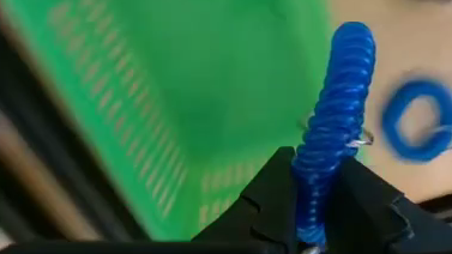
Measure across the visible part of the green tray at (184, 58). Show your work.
Real size ≈ 13.0 cm
Edge pixels: (70, 116), (329, 21)
Size in the image = √((329 − 70)² + (116 − 21)²) = 276 px
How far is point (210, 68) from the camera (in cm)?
21.7
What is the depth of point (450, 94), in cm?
23.0
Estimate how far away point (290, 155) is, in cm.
9.8
